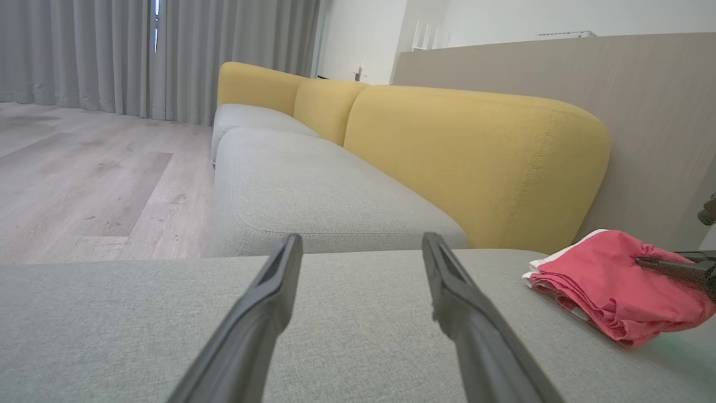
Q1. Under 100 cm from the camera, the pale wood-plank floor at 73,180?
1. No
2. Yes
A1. 1

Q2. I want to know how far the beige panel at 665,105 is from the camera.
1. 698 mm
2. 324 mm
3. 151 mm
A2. 1

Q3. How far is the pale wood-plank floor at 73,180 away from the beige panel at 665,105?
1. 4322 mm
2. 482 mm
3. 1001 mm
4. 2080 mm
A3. 4

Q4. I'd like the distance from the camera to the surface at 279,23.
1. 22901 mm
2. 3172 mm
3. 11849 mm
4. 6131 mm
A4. 2

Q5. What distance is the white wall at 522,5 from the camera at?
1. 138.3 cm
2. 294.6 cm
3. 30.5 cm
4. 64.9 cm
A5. 1

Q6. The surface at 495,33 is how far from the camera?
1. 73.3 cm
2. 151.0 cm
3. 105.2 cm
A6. 2

